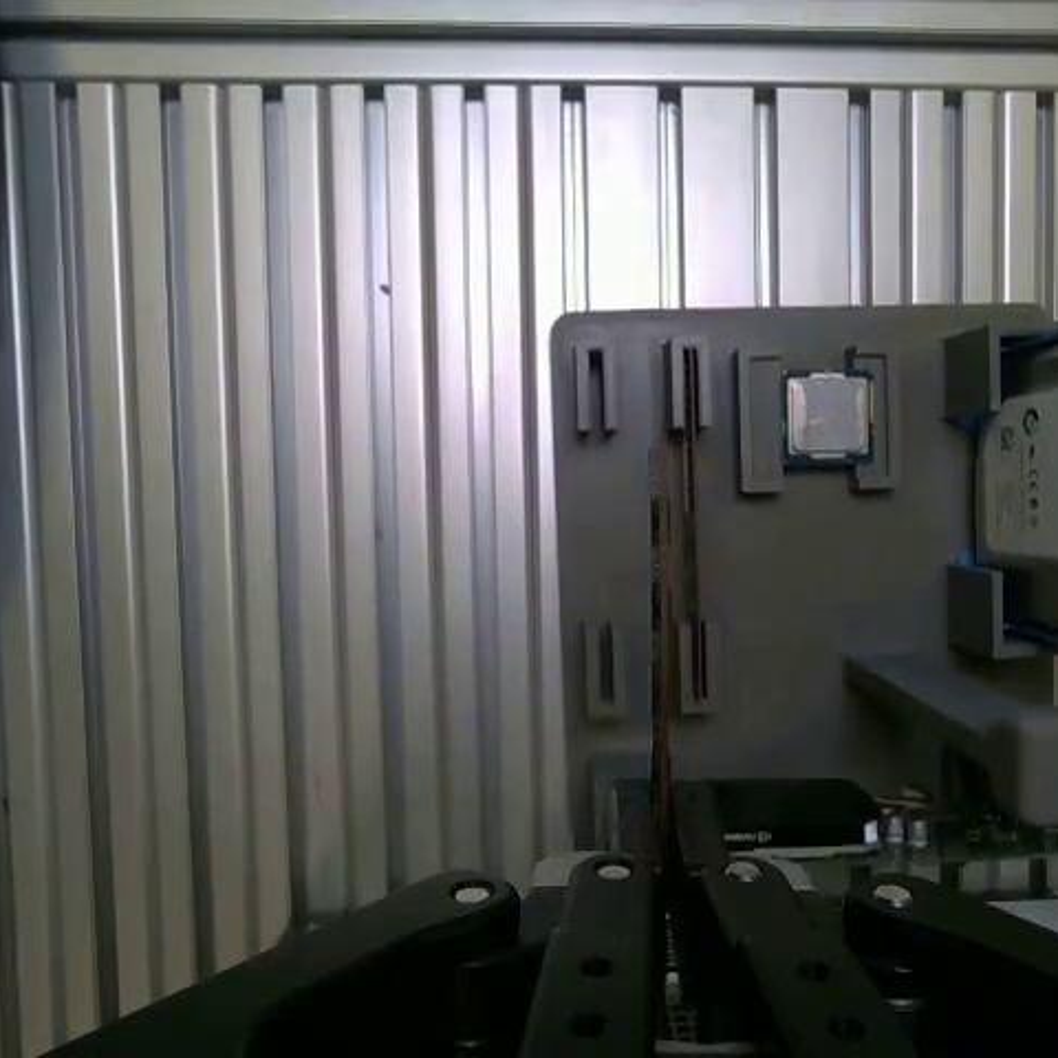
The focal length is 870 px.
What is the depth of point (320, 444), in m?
0.35
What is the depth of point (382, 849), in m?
0.36
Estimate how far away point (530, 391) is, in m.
0.35
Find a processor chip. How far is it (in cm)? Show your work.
Position in the image: (827, 402)
Opposite edges: (827, 373), (827, 461)
Size in pixels = 461 - 373 = 88 px
True size ≈ 3.4 cm
Distance from the camera = focal length · true size / size in pixels = 870 · 3.4 / 88 = 33.6 cm
